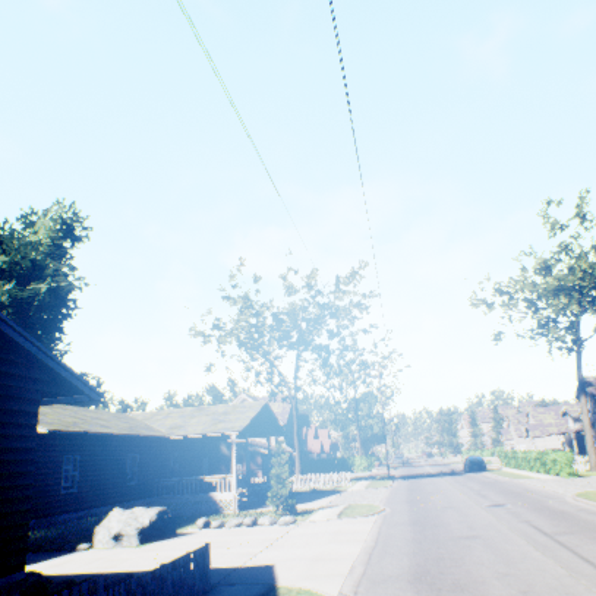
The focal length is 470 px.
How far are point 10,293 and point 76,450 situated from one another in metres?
21.9

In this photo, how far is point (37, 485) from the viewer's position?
19.2 meters

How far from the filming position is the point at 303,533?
1682 centimetres

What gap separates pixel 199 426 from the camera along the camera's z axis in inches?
1135

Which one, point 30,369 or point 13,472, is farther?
point 30,369

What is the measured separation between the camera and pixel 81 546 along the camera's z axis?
17.2 meters

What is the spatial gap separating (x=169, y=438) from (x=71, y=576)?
56.2 ft

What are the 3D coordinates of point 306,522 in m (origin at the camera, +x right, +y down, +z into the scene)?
(0.42, 9.76, 19.64)

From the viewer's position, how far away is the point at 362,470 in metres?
67.5

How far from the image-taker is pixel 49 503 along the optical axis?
1966cm

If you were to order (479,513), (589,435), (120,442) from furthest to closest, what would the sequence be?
(589,435) → (120,442) → (479,513)

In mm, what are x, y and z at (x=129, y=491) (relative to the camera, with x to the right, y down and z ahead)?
(-8963, 10499, 25184)

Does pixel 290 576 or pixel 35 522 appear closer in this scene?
pixel 290 576

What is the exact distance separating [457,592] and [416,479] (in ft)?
118

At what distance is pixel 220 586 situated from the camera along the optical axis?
1034 cm

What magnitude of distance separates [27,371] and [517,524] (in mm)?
15469

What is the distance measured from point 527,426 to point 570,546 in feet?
216

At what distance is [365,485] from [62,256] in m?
34.5

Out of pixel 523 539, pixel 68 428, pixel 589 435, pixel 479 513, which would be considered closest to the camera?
pixel 523 539

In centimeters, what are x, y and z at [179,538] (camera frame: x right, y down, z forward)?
(-467, 963, 1838)

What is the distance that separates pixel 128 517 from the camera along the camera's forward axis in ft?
59.9

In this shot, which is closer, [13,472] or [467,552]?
[13,472]

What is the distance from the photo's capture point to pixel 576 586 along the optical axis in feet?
27.3
